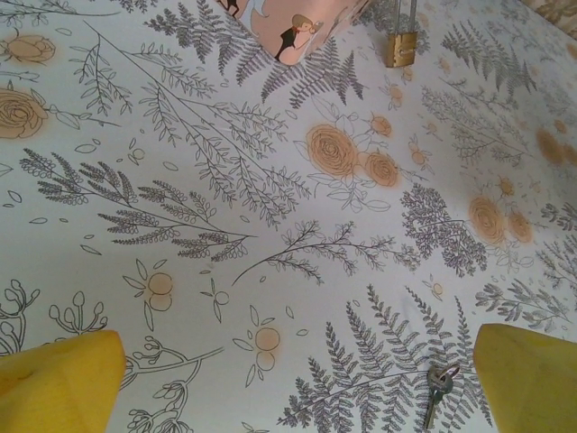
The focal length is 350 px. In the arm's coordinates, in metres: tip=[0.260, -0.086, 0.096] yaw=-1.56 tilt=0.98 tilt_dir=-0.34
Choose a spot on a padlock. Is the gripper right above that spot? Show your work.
Padlock: at (401, 46)
Going straight down, the gripper lands at: (218, 361)
Error right in the image ≈ 0.127 m
Error up in the image ≈ 0.240 m
Image right, in the arm's axes = (cos(yaw), sin(yaw)) = (cos(-1.56), sin(-1.56)) = (0.011, -1.000)
Image up, in the arm's axes = (-sin(yaw), cos(yaw)) = (1.000, 0.011)
Move = error right × image right + error up × image up = 0.127 × (0.011, -1.000) + 0.240 × (1.000, 0.011) = (0.241, -0.124) m
Target = tip + move = (0.260, -0.086) + (0.241, -0.124) = (0.501, -0.210) m
Distance to move = √(0.241² + (-0.124)²) = 0.271 m
Lined up (within 0.02 m)? 0.271 ≥ 0.02, so no
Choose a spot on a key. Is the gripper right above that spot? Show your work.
Key: at (439, 387)
Going straight down, the gripper lands at: (218, 361)
Error right in the image ≈ 0.132 m
Error up in the image ≈ -0.013 m
Image right, in the arm's axes = (cos(yaw), sin(yaw)) = (cos(-1.56), sin(-1.56)) = (0.011, -1.000)
Image up, in the arm's axes = (-sin(yaw), cos(yaw)) = (1.000, 0.011)
Move = error right × image right + error up × image up = 0.132 × (0.011, -1.000) + (-0.013) × (1.000, 0.011) = (-0.012, -0.132) m
Target = tip + move = (0.260, -0.086) + (-0.012, -0.132) = (0.248, -0.218) m
Distance to move = √((-0.012)² + (-0.132)²) = 0.133 m
Lined up (within 0.02 m)? 0.133 ≥ 0.02, so no
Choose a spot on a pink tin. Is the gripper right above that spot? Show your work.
Pink tin: at (302, 22)
Going straight down, the gripper lands at: (218, 361)
Error right in the image ≈ 0.026 m
Error up in the image ≈ 0.193 m
Image right, in the arm's axes = (cos(yaw), sin(yaw)) = (cos(-1.56), sin(-1.56)) = (0.011, -1.000)
Image up, in the arm's axes = (-sin(yaw), cos(yaw)) = (1.000, 0.011)
Move = error right × image right + error up × image up = 0.026 × (0.011, -1.000) + 0.193 × (1.000, 0.011) = (0.193, -0.024) m
Target = tip + move = (0.260, -0.086) + (0.193, -0.024) = (0.453, -0.110) m
Distance to move = √(0.193² + (-0.024)²) = 0.194 m
Lined up (within 0.02 m)? 0.194 ≥ 0.02, so no
